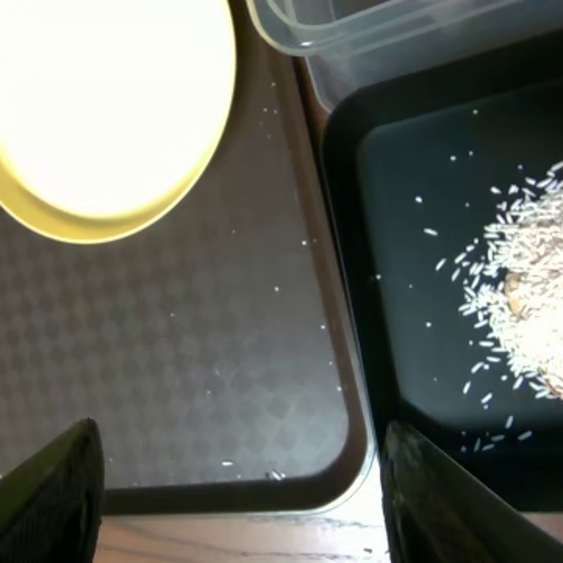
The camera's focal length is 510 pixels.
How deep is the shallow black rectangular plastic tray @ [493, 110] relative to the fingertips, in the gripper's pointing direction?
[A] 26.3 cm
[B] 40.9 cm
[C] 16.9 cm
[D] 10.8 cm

[C] 16.9 cm

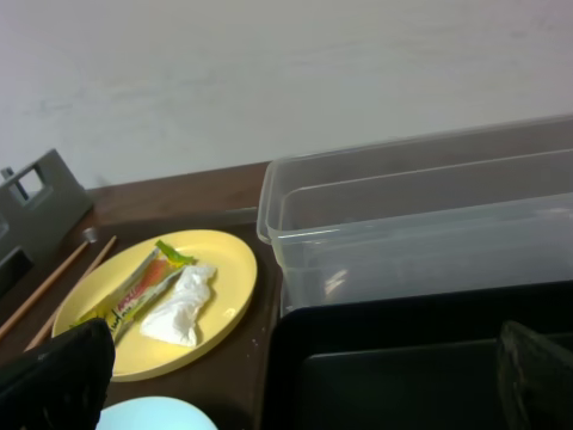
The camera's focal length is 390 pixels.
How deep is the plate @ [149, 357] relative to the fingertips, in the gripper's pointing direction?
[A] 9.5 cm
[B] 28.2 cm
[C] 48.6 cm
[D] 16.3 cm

[D] 16.3 cm

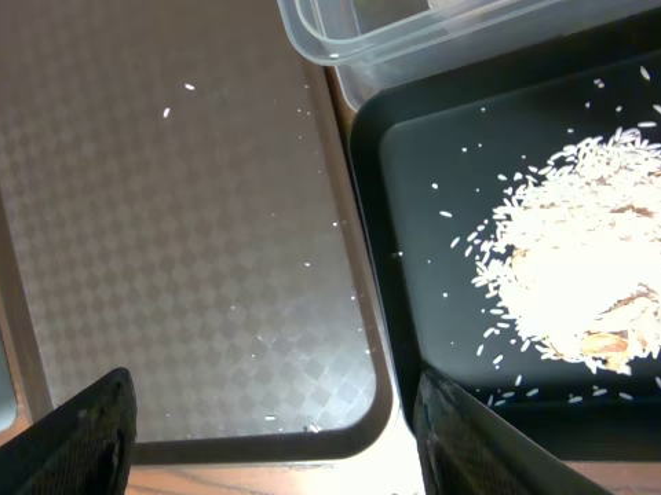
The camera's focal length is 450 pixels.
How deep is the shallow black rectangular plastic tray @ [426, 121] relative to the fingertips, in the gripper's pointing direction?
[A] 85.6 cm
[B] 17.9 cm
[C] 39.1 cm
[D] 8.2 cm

[B] 17.9 cm

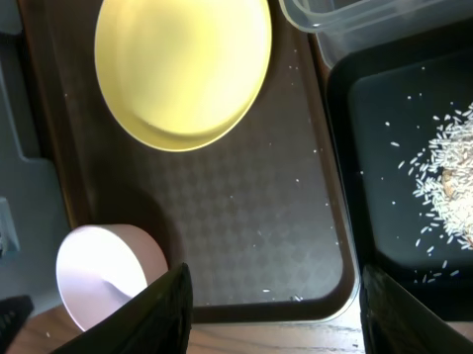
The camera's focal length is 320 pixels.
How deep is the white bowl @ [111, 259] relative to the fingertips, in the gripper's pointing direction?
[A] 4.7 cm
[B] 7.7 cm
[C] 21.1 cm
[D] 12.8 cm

[C] 21.1 cm

